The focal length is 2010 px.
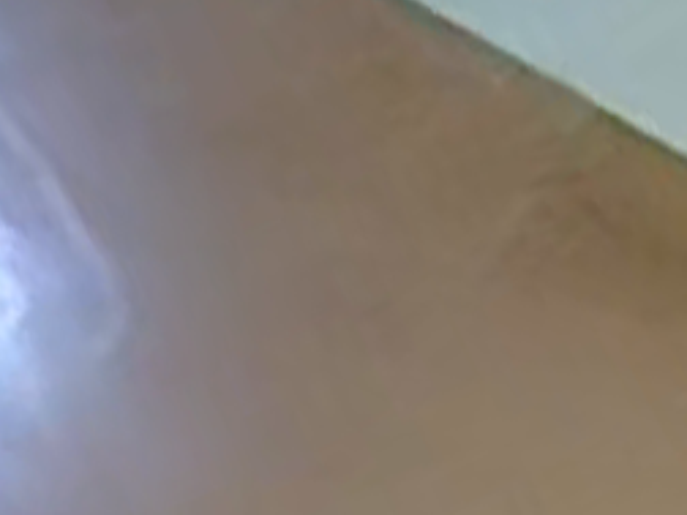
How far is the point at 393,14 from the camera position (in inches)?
41.59

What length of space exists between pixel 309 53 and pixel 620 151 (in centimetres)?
16.8

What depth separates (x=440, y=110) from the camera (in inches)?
39.01

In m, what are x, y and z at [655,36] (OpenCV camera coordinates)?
(0.208, -0.149, 1.339)

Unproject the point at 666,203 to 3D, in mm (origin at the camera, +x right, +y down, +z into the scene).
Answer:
(144, -25, 894)

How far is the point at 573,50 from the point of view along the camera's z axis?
52.73 inches

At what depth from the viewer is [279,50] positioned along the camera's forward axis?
3.323ft

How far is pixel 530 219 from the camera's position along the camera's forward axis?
946 mm

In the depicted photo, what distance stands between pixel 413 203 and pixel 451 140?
0.05 m

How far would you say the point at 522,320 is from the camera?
991 millimetres

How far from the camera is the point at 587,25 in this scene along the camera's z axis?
1.32 m

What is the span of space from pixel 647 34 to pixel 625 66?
3.0cm

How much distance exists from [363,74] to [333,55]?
1.7 centimetres

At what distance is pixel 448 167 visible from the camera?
3.267 feet

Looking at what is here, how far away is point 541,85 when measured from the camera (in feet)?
3.34

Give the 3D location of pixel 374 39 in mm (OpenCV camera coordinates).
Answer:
(16, -108, 1004)
